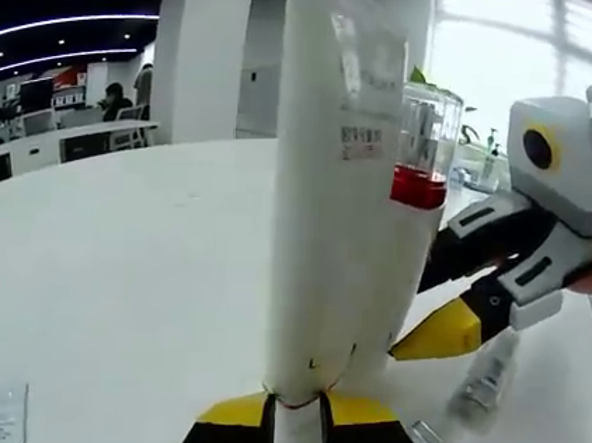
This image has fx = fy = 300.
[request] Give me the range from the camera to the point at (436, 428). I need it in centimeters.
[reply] 12.9 centimeters
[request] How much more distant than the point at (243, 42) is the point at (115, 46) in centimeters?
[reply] 181.3 centimeters
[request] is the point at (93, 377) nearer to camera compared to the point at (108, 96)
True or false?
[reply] true
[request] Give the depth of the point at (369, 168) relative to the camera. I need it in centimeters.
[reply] 8.2 centimeters
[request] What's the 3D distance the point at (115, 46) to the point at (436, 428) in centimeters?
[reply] 665.1 centimeters
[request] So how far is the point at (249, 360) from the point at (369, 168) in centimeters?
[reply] 14.4 centimeters
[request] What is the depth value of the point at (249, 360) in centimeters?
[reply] 16.9 centimeters
